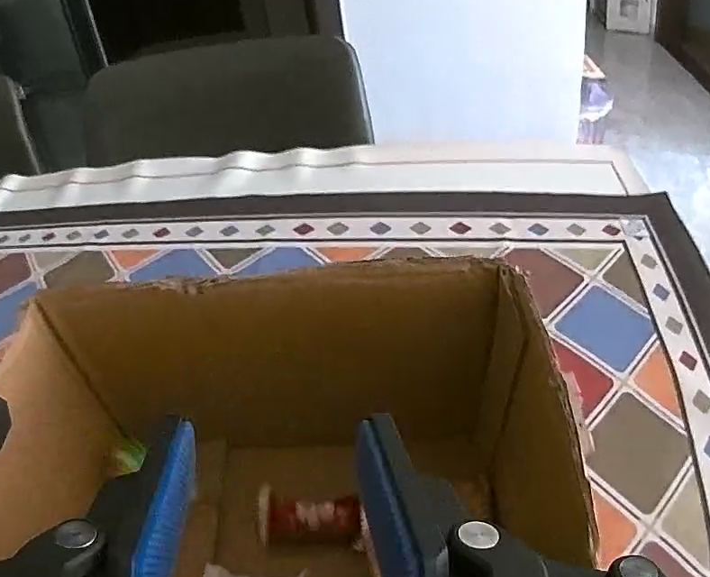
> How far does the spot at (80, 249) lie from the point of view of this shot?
Estimated at 20.6 in.
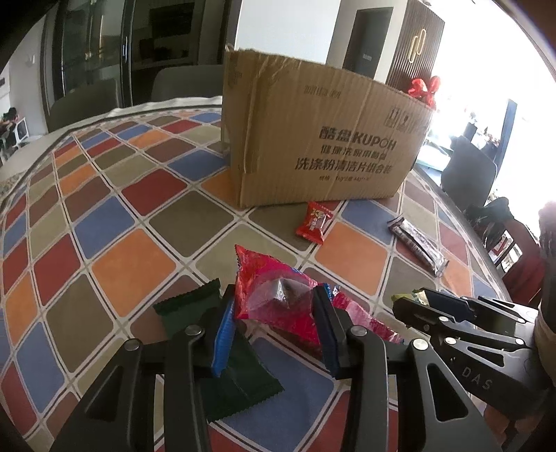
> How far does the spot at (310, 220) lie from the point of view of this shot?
Estimated at 8.0 in.
